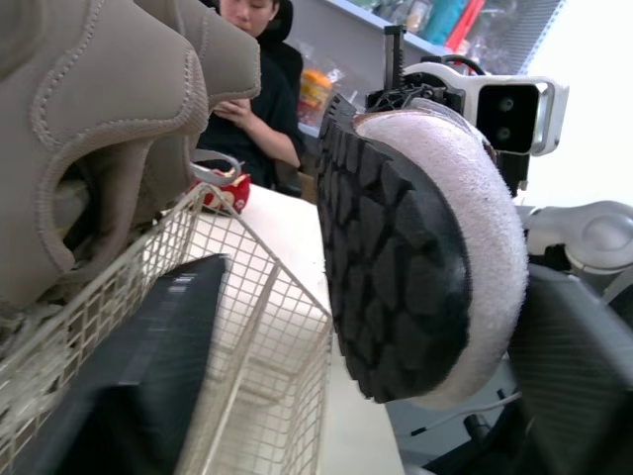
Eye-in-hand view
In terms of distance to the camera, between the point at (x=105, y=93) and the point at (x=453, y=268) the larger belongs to the point at (x=105, y=93).
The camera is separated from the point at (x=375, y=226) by 8.6 cm.
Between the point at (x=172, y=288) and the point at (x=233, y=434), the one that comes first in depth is the point at (x=172, y=288).
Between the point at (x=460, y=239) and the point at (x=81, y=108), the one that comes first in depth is the point at (x=460, y=239).
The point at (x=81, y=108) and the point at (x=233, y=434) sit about 30.3 cm from each other.
